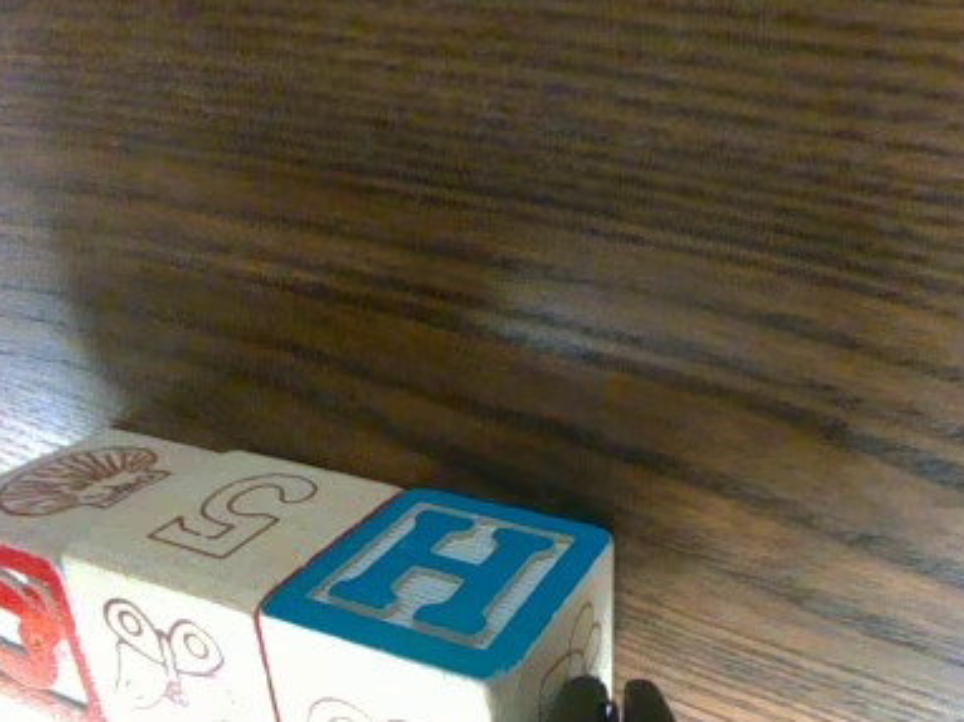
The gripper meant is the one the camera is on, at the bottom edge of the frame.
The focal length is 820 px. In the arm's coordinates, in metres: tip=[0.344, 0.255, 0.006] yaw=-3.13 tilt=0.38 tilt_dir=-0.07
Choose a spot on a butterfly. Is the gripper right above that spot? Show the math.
Butterfly: at (174, 652)
Spot straight below the gripper: (646, 647)
Offset right in the picture ~ -0.048 m
Offset up in the picture ~ 0.007 m
Picture right, in the arm's axes = (cos(yaw), sin(yaw)) = (cos(-3.13), sin(-3.13)) = (-1.000, -0.012)
Picture up, in the arm's axes = (-sin(yaw), cos(yaw)) = (0.012, -1.000)
Move = offset right * picture right + offset up * picture up = -0.048 * (-1.000, -0.012) + 0.007 * (0.012, -1.000) = (0.048, -0.006) m
New position = tip + move = (0.344, 0.255) + (0.048, -0.006) = (0.392, 0.249) m
Length of the move = sqrt(0.048**2 + (-0.006)**2) = 0.048 m
Lined up (within 0.02 m)? 0.048 >= 0.02, so no
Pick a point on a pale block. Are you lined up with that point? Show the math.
Pale block: at (174, 572)
Spot straight below the gripper: (646, 647)
Offset right in the picture ~ -0.048 m
Offset up in the picture ~ 0.016 m
Picture right, in the arm's axes = (cos(yaw), sin(yaw)) = (cos(-3.13), sin(-3.13)) = (-1.000, -0.012)
Picture up, in the arm's axes = (-sin(yaw), cos(yaw)) = (0.012, -1.000)
Move = offset right * picture right + offset up * picture up = -0.048 * (-1.000, -0.012) + 0.016 * (0.012, -1.000) = (0.048, -0.015) m
New position = tip + move = (0.344, 0.255) + (0.048, -0.015) = (0.392, 0.240) m
Length of the move = sqrt(0.048**2 + (-0.015)**2) = 0.050 m
Lined up (within 0.02 m)? 0.050 >= 0.02, so no
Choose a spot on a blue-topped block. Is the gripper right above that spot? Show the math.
Blue-topped block: at (444, 584)
Spot straight below the gripper: (646, 647)
Offset right in the picture ~ -0.018 m
Offset up in the picture ~ 0.016 m
Picture right, in the arm's axes = (cos(yaw), sin(yaw)) = (cos(-3.13), sin(-3.13)) = (-1.000, -0.012)
Picture up, in the arm's axes = (-sin(yaw), cos(yaw)) = (0.012, -1.000)
Move = offset right * picture right + offset up * picture up = -0.018 * (-1.000, -0.012) + 0.016 * (0.012, -1.000) = (0.018, -0.016) m
New position = tip + move = (0.344, 0.255) + (0.018, -0.016) = (0.362, 0.239) m
Length of the move = sqrt(0.018**2 + (-0.016)**2) = 0.024 m
Lined up (within 0.02 m)? 0.024 >= 0.02, so no
